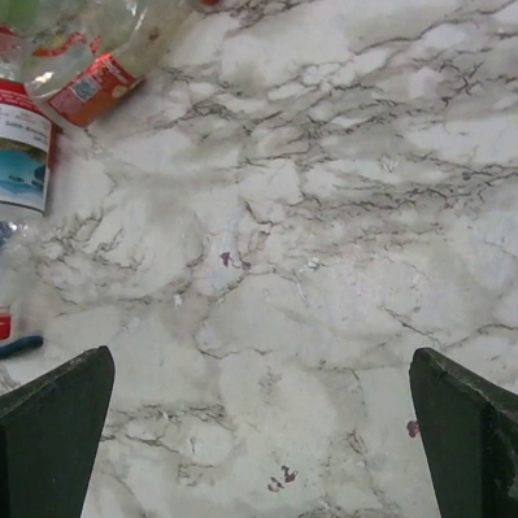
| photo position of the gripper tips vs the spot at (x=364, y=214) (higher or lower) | Lower |
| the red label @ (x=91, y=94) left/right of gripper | Left |
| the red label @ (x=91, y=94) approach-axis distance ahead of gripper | 245 mm |
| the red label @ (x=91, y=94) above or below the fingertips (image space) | Above |
